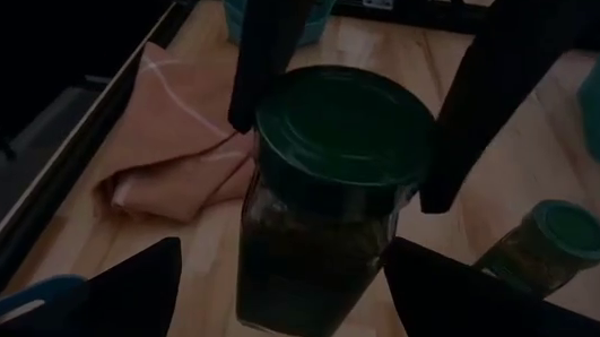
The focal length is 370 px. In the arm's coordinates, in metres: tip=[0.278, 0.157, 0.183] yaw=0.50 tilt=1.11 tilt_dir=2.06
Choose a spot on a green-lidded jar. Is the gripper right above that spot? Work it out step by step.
Green-lidded jar: at (345, 124)
Going straight down, the gripper lands at: (287, 254)
Gap right in the image: about 0.010 m
Gap up in the image: about 0.008 m
Image right, in the arm's axes = (cos(yaw), sin(yaw)) = (cos(0.50), sin(0.50)) = (0.878, 0.479)
Image up, in the arm's axes = (-sin(yaw), cos(yaw)) = (-0.479, 0.878)
Move = gap right * image right + gap up * image up = 0.010 * (0.878, 0.479) + 0.008 * (-0.479, 0.878) = (0.005, 0.012) m
Goal = tip + move = (0.278, 0.157) + (0.005, 0.012) = (0.283, 0.169) m
Distance to move = sqrt(0.005^2 + 0.012^2) = 0.013 m
Lined up (within 0.02 m)? 0.013 < 0.02, so yes
